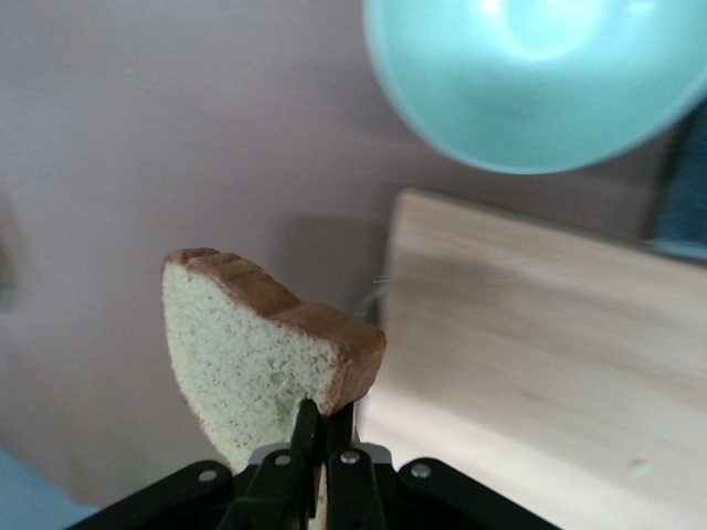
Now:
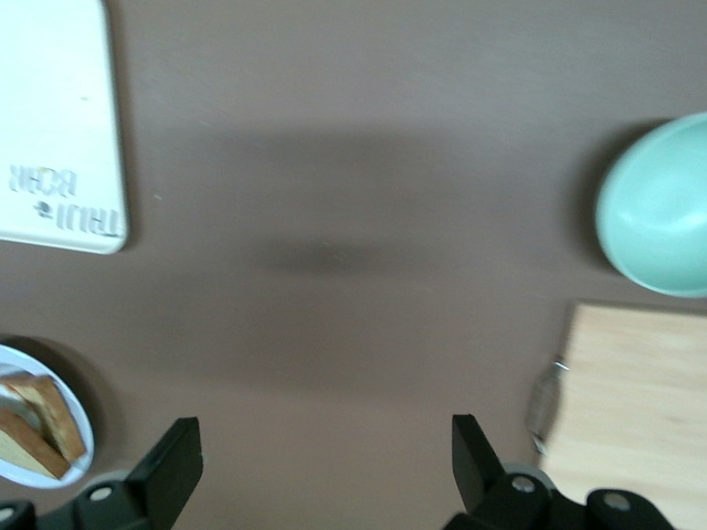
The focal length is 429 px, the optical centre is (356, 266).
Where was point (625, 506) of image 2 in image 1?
on the gripper
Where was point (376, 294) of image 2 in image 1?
[185, 146]
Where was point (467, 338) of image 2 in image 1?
[281, 223]
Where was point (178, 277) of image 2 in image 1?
[19, 105]
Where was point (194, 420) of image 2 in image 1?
on the gripper
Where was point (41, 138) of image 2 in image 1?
out of view
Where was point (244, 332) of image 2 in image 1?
[80, 180]
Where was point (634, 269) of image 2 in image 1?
[445, 124]
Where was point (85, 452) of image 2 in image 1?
out of view
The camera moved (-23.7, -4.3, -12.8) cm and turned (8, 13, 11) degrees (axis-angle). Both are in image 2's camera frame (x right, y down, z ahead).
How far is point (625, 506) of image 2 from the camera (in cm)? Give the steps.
In image 1: it moves with the camera, so can't triangulate
Estimated depth ≈ 9.2 cm
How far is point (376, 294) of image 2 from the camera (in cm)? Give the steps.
In image 1: (185, 146)
Lens distortion: small
With the camera's turn undone = (185, 146) rotated by (-8, -13, -11) degrees = (48, 245)
Parallax in x = 48 − 376 = -328 px
Pixels from centre = 48 − 356 = -308 px
Depth = (focal length × move right − pixels from centre × move ahead) / parallax = (429 × (-23.7) − (-308) × (-12.8)) / (-328) = (-10167.3 − 3942.4) / (-328) = -14109.7 / (-328) = 43.0 cm
